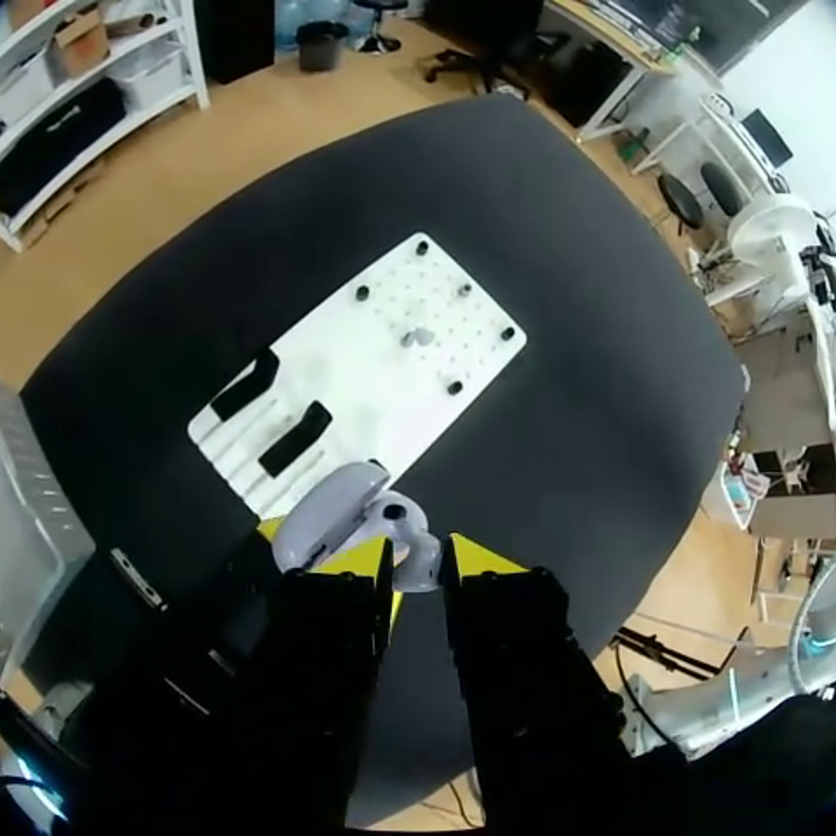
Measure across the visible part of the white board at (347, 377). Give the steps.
Physical size ~ 15.9 cm
Opposite edges: (297, 324), (419, 455)
Size in the image = sqrt((419 - 297)**2 + (455 - 324)**2) = 179 px
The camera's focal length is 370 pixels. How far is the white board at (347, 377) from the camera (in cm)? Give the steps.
Distance from the camera = focal length * physical size / size in the image = 370 * 15.9 / 179 = 32.9 cm
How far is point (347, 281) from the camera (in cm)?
33.1
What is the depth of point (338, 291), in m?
0.322
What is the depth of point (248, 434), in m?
0.281
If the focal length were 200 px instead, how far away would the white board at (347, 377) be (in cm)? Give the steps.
Distance from the camera = focal length * physical size / size in the image = 200 * 15.9 / 179 = 17.8 cm
